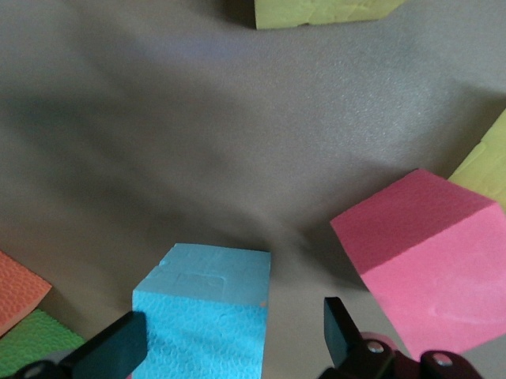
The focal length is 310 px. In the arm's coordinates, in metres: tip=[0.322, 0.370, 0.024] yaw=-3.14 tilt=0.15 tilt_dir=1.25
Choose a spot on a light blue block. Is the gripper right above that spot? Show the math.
Light blue block: pixel (206, 315)
Where the gripper would land: (234, 302)
Offset right in the image ≈ -0.009 m
Offset up in the image ≈ 0.013 m (measured parallel to the ground, though from here the point appears below the landing spot)
Image right, in the arm's axes = (cos(yaw), sin(yaw)) = (cos(-3.14), sin(-3.14)) = (-1.000, -0.002)
Image up, in the arm's axes = (-sin(yaw), cos(yaw)) = (0.002, -1.000)
Move = offset right · image right + offset up · image up = -0.009 · (-1.000, -0.002) + 0.013 · (0.002, -1.000) = (0.009, -0.013) m
Goal = tip + move = (0.322, 0.370) + (0.009, -0.013) = (0.331, 0.357) m
Length of the move = √(0.009² + (-0.013)²) = 0.016 m
Lined up (within 0.02 m)? 0.016 < 0.02, so yes
